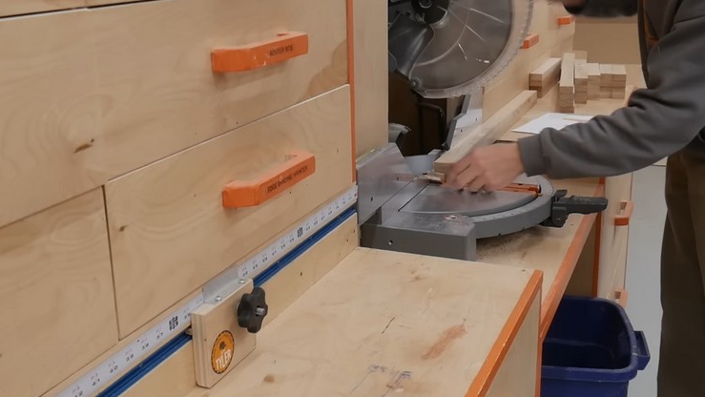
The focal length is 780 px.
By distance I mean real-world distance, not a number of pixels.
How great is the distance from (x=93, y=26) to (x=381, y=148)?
2.51 feet

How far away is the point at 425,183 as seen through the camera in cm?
149

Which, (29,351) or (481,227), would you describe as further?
(481,227)

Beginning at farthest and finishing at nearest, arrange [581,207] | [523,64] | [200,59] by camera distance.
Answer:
[523,64]
[581,207]
[200,59]

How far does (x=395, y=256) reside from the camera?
3.95 ft

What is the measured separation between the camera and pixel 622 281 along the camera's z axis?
2645 mm

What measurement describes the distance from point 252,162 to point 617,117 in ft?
2.08

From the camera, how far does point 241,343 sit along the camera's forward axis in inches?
35.7

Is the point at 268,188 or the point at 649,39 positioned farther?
the point at 649,39

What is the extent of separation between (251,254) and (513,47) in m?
0.81

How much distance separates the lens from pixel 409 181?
1.46 meters

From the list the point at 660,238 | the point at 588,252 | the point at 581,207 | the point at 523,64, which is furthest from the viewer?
the point at 660,238

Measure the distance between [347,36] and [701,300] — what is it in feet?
3.03

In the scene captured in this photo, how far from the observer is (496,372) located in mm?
912

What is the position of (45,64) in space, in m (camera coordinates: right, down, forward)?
(-0.24, -0.10, 0.60)

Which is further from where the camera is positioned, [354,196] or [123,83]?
[354,196]

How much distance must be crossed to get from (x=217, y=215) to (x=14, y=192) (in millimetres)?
289

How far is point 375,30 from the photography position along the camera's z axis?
1310 millimetres

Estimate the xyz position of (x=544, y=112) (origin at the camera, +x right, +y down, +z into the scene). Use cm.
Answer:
(58, -26, 237)

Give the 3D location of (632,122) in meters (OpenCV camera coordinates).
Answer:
(0.44, -0.12, 1.23)

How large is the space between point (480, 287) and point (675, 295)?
704mm

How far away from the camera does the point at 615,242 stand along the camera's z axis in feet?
7.57

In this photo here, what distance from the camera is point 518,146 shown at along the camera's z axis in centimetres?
128
